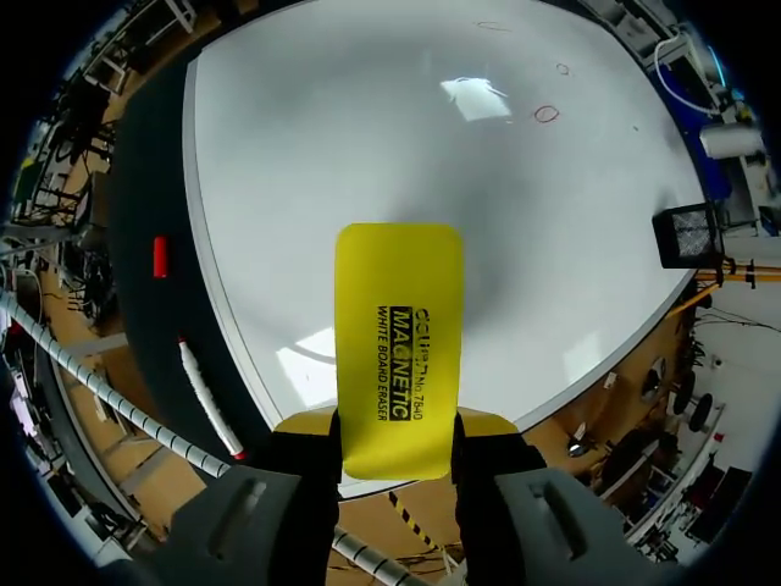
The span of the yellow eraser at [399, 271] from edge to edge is 1.7 in.
